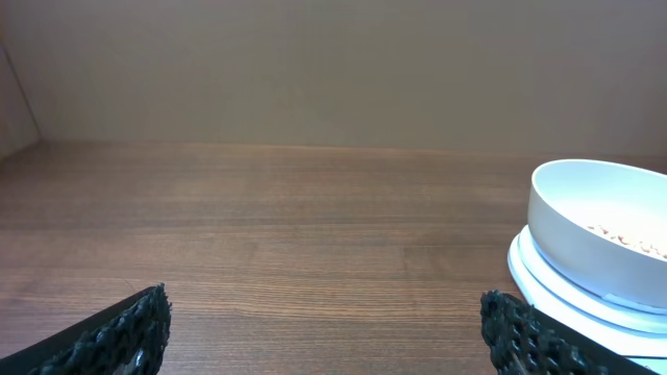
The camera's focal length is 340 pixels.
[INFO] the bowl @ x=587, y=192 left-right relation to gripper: right
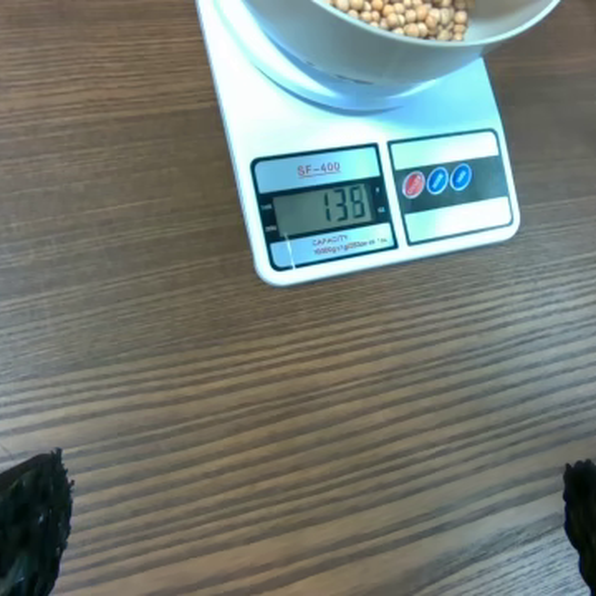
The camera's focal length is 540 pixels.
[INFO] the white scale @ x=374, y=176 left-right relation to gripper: right
